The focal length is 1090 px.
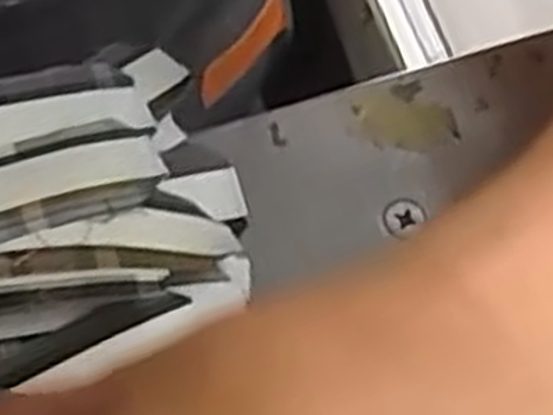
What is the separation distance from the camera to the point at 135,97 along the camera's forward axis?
317 millimetres

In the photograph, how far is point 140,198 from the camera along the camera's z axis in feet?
0.96

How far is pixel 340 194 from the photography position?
32.0 cm

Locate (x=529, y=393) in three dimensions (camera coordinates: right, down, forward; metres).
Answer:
(0.038, 0.028, 0.174)

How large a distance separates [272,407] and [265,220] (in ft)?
0.47

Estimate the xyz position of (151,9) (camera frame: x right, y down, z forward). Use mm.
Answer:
(-43, -69, 372)

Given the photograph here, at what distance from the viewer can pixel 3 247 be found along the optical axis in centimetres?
27.3

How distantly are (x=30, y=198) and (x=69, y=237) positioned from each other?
1.6 cm

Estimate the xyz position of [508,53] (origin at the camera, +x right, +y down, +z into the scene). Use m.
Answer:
(0.070, -0.047, 0.337)

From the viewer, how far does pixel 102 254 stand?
0.908ft

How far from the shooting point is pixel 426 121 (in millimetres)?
328

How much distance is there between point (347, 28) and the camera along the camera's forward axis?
20.07 inches

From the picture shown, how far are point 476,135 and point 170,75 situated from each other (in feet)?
0.30

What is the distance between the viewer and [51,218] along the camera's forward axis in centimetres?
28.0

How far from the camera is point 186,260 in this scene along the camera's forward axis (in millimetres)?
288
